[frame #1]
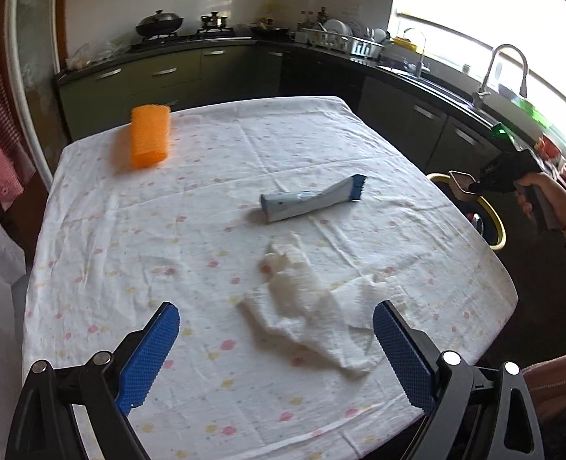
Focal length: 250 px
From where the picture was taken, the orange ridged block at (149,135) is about 30.6 cm away.
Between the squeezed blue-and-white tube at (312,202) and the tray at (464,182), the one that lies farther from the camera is the tray.
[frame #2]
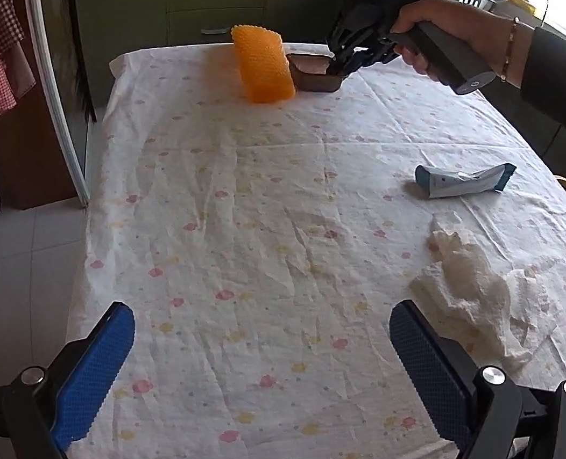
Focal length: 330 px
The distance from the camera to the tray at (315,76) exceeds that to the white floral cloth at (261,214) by 12.6 cm.
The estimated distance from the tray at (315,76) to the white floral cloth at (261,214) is 22.0 cm.
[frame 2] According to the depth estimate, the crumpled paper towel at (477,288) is 20.7 cm from the camera.
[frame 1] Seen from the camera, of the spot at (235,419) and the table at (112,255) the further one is the table at (112,255).
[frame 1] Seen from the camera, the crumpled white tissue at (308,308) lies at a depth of 18.1 cm.
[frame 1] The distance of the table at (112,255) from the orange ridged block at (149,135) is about 19.2 cm.
